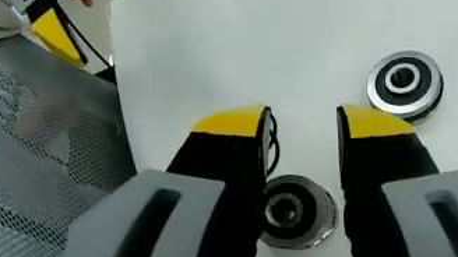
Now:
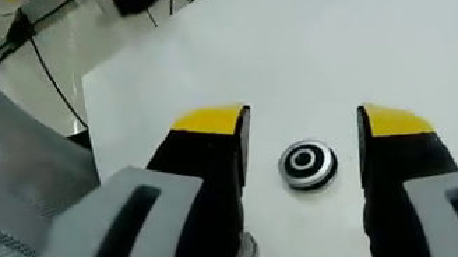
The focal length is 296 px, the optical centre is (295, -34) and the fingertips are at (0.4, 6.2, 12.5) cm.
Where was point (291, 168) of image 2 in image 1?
[385, 90]
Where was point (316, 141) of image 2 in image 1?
[419, 55]
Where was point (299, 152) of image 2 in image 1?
[396, 68]
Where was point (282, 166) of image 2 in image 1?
[373, 86]
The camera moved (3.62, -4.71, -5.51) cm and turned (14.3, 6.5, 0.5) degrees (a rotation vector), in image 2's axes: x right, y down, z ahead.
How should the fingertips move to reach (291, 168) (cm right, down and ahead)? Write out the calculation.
Same point in image 1: (385, 90)
Lens distortion: too large to triangulate
Depth by eye ≈ 17.9 cm
Right of the camera ≈ -0.4 cm
Down from the camera ≈ 14.6 cm
Offset = (right, down, depth) − fingertips = (-0.4, 14.6, 17.9) − (0.4, 6.2, 12.5) = (-0.8, 8.4, 5.4) cm
Is that point where the fingertips would close? no
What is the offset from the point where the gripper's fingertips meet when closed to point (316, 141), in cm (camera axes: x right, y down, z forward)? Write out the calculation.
Same point in image 1: (419, 55)
Lens distortion: too large to triangulate
Depth by eye ≈ 19.8 cm
Right of the camera ≈ 1.6 cm
Down from the camera ≈ 13.4 cm
Offset = (right, down, depth) − fingertips = (1.6, 13.4, 19.8) − (0.4, 6.2, 12.5) = (1.2, 7.2, 7.3) cm
Is that point where the fingertips would close? no
